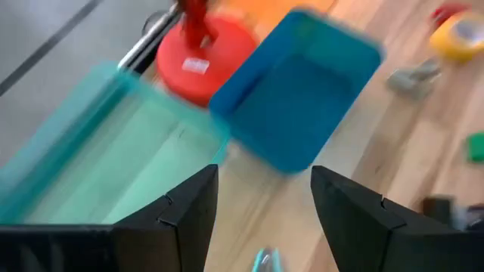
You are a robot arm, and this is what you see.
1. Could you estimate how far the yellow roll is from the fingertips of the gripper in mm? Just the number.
390
